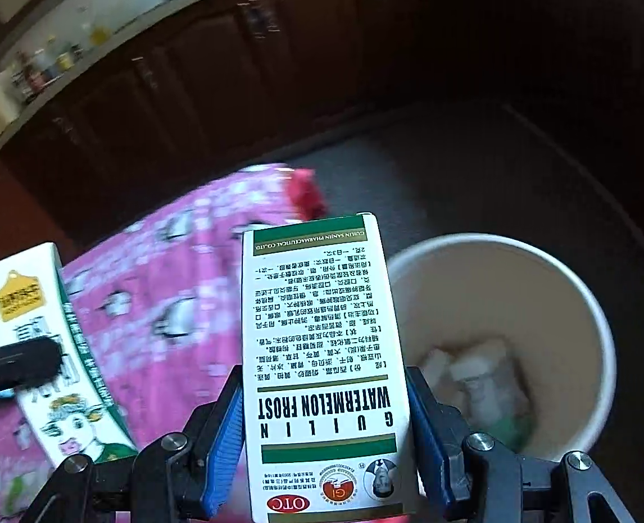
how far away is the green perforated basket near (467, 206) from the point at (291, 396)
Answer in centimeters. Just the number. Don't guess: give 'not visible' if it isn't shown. not visible
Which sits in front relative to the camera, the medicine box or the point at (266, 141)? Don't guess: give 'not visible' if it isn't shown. medicine box
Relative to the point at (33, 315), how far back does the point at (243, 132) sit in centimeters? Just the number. 115.1
